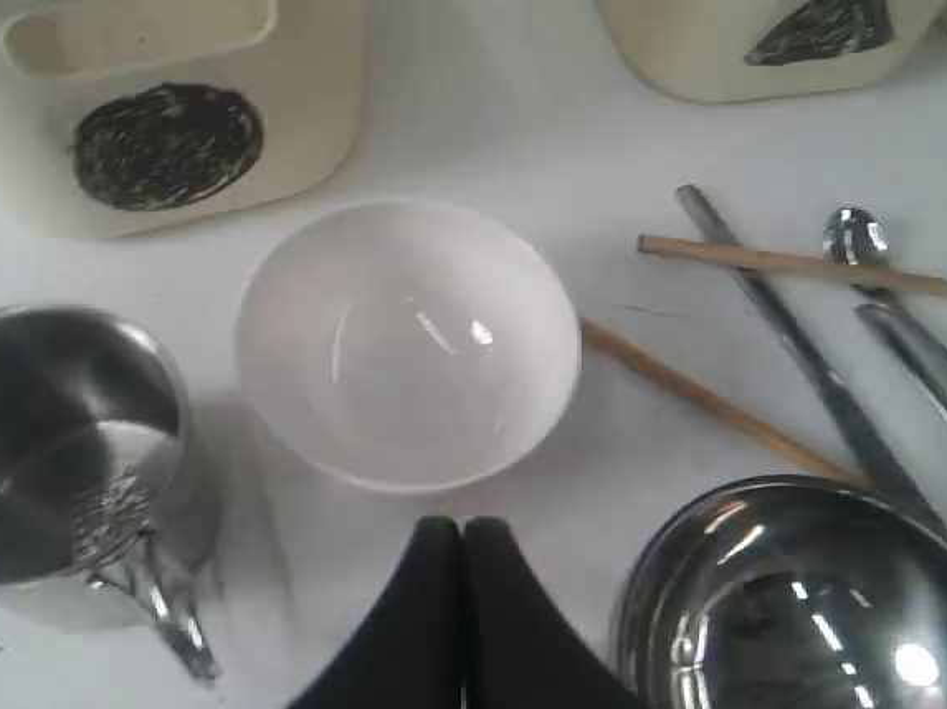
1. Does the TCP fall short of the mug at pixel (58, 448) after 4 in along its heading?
Yep
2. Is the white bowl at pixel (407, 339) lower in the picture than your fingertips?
Nope.
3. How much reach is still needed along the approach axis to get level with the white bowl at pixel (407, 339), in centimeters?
Around 21.1 cm forward.
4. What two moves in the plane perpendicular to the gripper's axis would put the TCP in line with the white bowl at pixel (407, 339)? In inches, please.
To center the white bowl at pixel (407, 339) on the tool axis, the gripper moves 0.8 in left and 1.4 in down.
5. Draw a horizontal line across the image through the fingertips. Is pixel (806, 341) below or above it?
Pixel (806, 341) appears above the fingertips in the image.
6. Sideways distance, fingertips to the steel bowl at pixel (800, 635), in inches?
4.0 in right to line up with the steel bowl at pixel (800, 635).
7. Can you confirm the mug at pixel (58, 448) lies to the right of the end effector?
Nope
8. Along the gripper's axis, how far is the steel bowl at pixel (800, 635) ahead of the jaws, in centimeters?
Something like 9.7 cm.
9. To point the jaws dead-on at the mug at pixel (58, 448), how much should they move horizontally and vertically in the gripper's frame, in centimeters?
The sideways and vertical offset from the gripper's axis to the mug at pixel (58, 448) is 13.8 cm left and 5.7 cm down.
